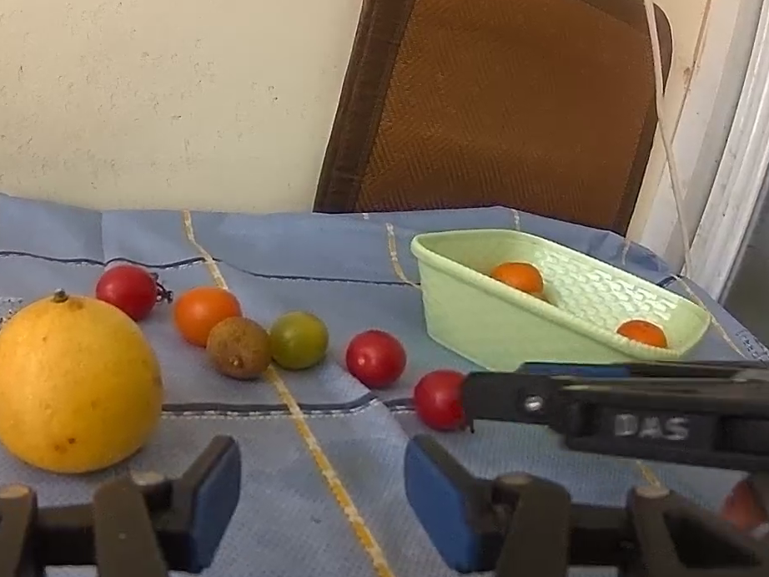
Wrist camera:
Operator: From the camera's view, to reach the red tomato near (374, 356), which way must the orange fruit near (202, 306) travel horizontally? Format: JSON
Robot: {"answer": "right"}
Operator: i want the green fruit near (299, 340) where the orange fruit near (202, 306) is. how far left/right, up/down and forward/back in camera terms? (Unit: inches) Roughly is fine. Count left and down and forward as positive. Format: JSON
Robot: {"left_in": 2, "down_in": -1, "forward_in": 0}
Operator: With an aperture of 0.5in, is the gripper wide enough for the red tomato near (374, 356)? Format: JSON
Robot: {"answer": false}
